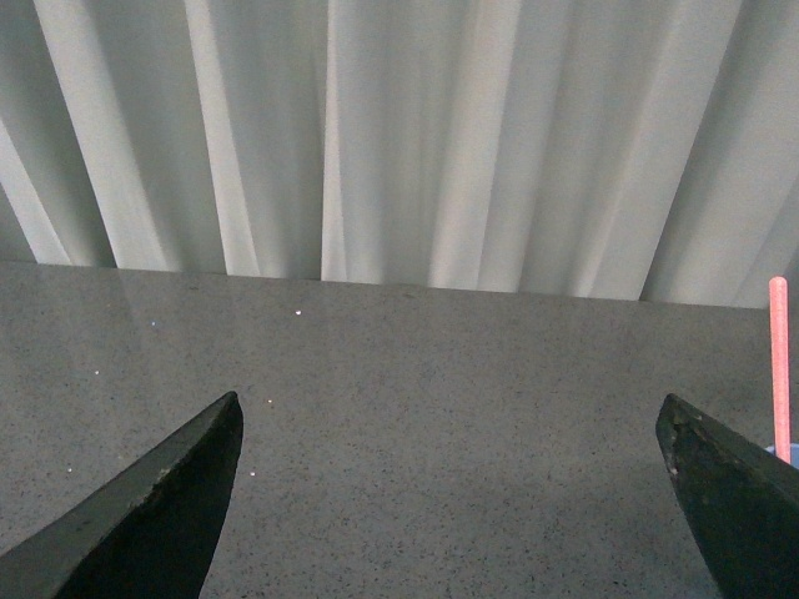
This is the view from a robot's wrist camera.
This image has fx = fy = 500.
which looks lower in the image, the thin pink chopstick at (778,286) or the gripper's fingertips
The gripper's fingertips are lower in the image.

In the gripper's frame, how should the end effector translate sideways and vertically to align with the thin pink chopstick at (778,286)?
The gripper should go 21.5 cm right and 6.6 cm down.

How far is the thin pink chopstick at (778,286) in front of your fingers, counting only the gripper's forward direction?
18.0 cm ahead.

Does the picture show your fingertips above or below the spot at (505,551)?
In the picture, the fingertips are above the spot at (505,551).

